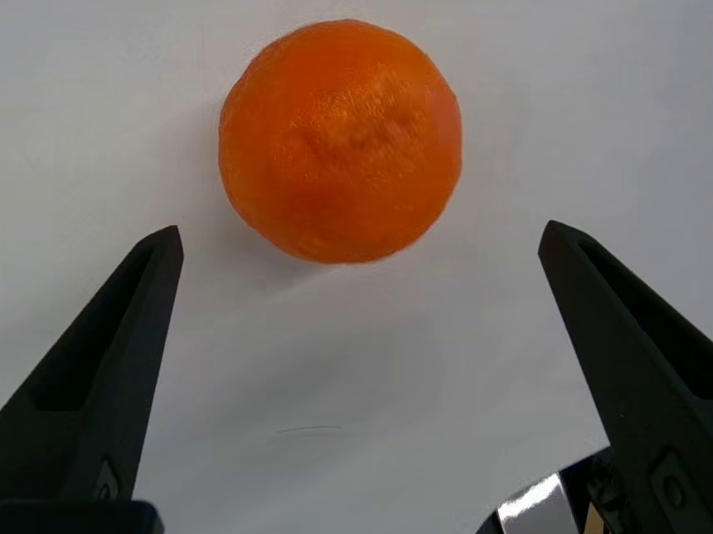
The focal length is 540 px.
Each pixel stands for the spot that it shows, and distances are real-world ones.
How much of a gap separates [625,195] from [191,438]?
213 millimetres

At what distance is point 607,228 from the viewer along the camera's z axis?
242 millimetres

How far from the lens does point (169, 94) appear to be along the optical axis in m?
0.188

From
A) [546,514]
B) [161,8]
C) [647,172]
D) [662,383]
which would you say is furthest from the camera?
[546,514]

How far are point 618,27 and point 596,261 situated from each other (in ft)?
0.525

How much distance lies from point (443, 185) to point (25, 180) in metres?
0.145

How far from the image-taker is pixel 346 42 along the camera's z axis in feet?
0.446

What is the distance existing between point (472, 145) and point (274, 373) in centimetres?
12.3

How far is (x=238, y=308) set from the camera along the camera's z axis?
209mm

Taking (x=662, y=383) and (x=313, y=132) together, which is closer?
(x=662, y=383)

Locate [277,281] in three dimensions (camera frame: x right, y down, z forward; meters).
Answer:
(-0.032, 0.006, 0.211)

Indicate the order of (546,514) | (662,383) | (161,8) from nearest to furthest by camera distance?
(662,383), (161,8), (546,514)

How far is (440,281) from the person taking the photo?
0.228 m

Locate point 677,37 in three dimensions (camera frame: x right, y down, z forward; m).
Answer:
(0.135, -0.097, 0.231)

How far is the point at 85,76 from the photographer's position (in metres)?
0.180

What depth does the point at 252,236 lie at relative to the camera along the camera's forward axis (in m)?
0.205

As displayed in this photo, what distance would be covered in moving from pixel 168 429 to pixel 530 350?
160mm

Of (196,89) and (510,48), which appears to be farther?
(510,48)

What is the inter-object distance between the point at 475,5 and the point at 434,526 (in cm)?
22.8

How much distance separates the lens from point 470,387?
0.793 ft

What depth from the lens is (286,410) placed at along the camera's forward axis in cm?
22.3

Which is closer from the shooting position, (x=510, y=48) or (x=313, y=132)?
(x=313, y=132)

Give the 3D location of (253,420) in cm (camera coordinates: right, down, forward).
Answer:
(-4.3, 6.4, 22.0)
